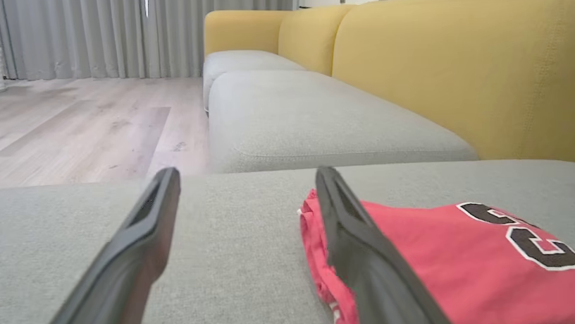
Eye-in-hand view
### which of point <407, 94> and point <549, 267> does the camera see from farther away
point <407, 94>

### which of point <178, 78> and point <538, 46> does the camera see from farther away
point <178, 78>

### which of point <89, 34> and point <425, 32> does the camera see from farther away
point <89, 34>

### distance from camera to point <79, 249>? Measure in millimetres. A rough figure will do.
291 millimeters

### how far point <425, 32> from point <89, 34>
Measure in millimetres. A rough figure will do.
3321 millimeters

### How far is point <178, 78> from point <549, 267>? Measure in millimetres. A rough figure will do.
3499 millimeters

